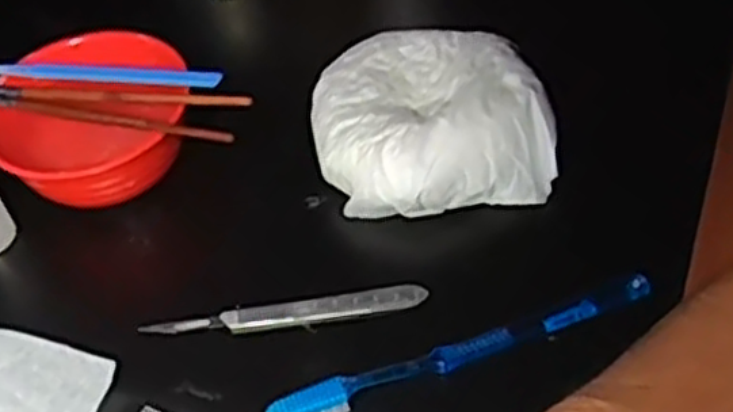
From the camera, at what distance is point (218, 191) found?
514mm

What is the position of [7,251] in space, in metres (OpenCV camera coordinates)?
(-0.195, 0.025, 0.517)

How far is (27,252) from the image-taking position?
1.700ft

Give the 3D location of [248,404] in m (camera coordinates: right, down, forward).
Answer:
(-0.054, 0.091, 0.431)

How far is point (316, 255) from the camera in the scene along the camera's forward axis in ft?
1.707

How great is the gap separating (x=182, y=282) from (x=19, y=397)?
0.114 meters

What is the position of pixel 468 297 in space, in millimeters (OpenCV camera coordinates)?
(59, 53, 545)

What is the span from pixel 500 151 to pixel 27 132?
0.252m

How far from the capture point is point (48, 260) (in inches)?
20.43

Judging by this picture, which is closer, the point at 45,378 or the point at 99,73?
the point at 45,378

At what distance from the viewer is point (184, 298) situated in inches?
20.38

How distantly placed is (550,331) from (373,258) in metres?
0.121

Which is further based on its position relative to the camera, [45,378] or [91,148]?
[91,148]

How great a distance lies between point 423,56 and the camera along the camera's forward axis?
0.526 meters

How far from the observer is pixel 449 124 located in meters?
0.480

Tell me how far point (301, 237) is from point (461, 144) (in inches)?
4.08

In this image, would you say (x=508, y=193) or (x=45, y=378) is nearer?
(x=45, y=378)

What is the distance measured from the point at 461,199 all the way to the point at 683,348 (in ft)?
0.541

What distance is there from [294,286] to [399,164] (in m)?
0.097

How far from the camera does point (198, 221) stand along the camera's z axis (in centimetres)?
51.6

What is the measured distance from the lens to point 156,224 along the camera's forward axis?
1.682 feet
